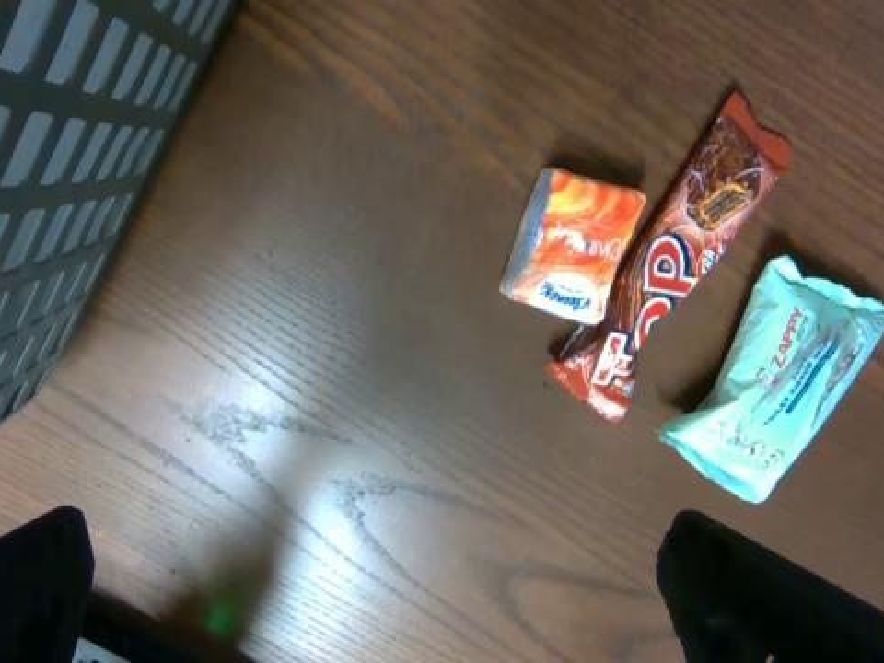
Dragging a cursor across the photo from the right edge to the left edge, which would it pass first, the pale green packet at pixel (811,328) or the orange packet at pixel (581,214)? The pale green packet.
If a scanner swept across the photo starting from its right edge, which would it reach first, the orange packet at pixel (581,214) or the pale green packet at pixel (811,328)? The pale green packet.
